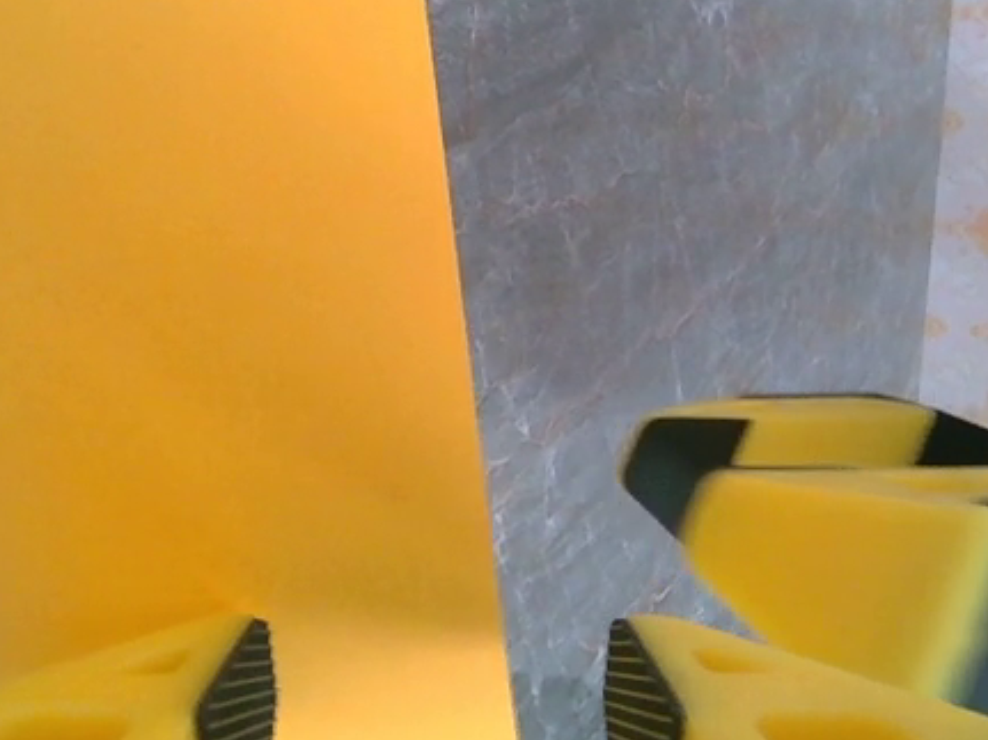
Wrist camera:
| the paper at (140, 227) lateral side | left |
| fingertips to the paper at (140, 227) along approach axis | 1.8 centimetres |
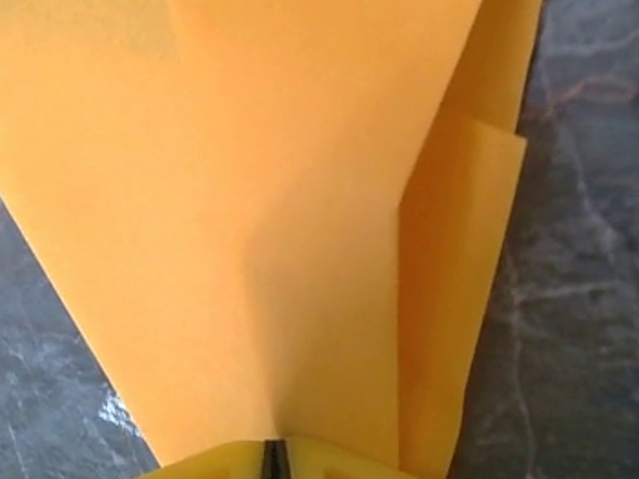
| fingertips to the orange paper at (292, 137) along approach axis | 0.5 centimetres |
